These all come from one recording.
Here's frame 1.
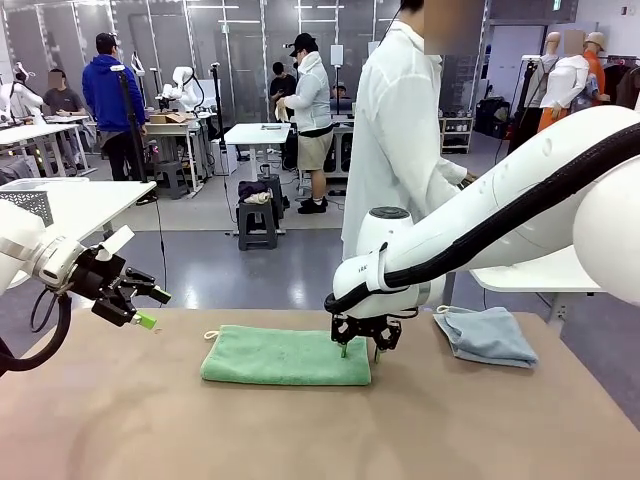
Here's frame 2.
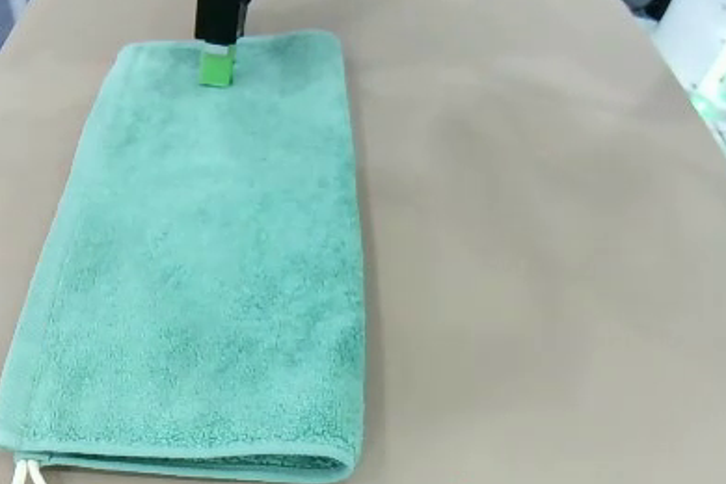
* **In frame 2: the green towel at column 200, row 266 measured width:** 18.2 centimeters
